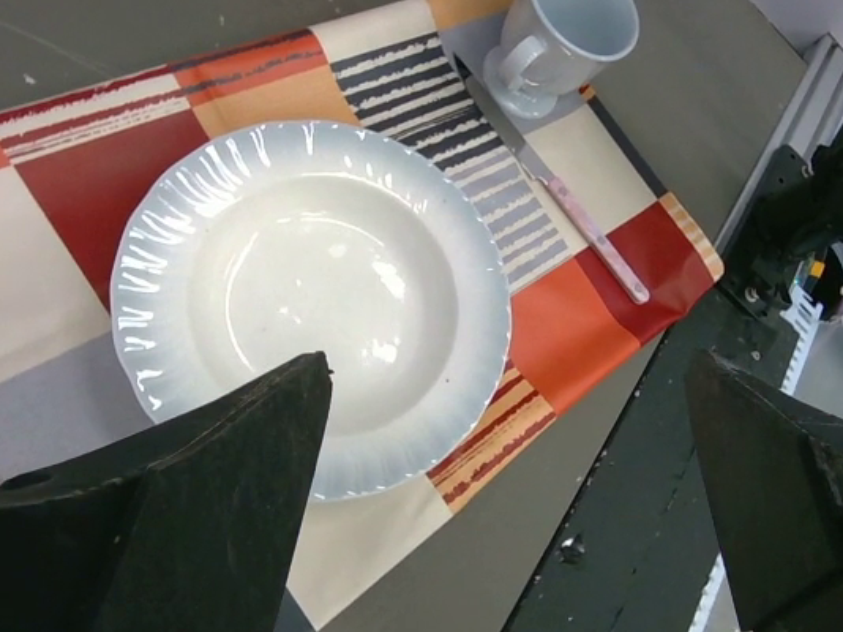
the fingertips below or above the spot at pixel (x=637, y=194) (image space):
Below
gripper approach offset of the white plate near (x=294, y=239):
17 centimeters
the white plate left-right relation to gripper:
Left
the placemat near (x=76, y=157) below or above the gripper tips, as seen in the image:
Above
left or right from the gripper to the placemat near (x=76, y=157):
Left
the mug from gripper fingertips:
30 centimeters
